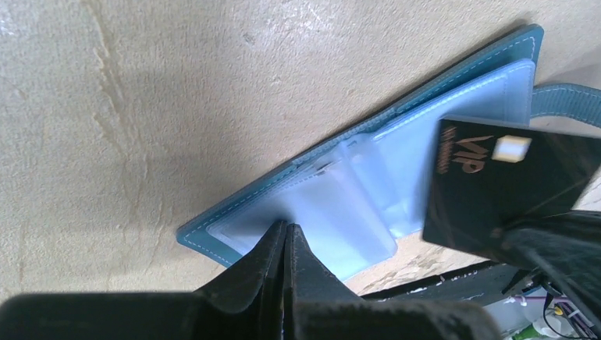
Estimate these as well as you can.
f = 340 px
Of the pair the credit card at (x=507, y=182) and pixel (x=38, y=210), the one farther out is the credit card at (x=507, y=182).
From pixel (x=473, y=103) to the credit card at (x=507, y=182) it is 1.5 in.
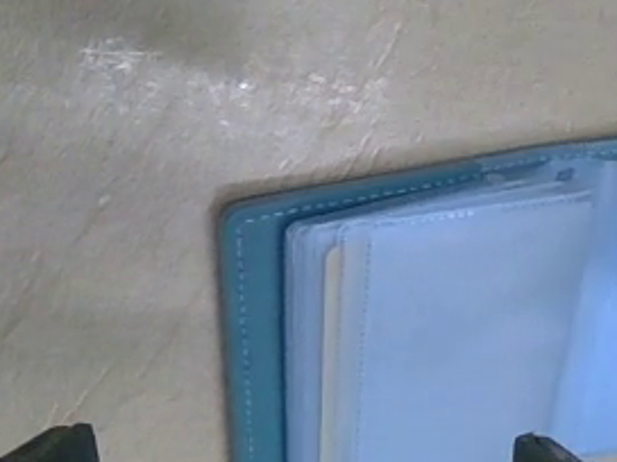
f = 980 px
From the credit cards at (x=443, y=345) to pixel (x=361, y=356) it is 0.8 in.
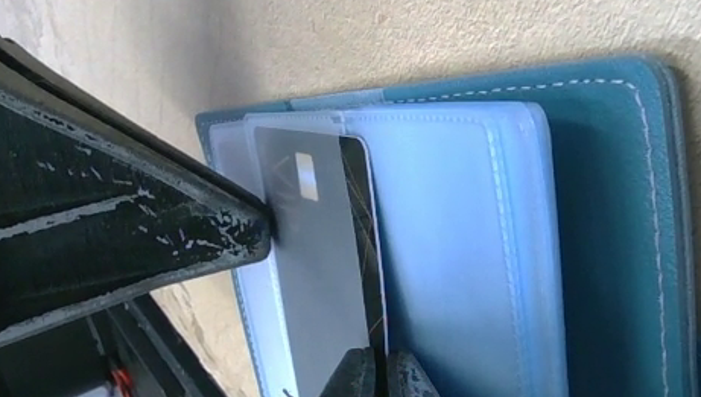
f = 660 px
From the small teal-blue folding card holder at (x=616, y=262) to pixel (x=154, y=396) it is 11.7 in.
